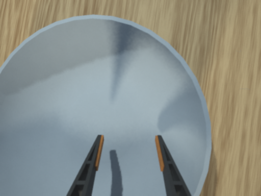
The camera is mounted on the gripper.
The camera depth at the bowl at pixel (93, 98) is 5.9 in.
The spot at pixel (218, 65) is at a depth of 5.4 in.
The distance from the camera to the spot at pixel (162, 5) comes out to 5.9 in.
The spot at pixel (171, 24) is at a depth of 5.8 in.
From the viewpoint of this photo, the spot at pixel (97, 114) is 5.9 in away.
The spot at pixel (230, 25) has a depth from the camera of 5.5 in.
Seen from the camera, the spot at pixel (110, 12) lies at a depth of 6.2 in.
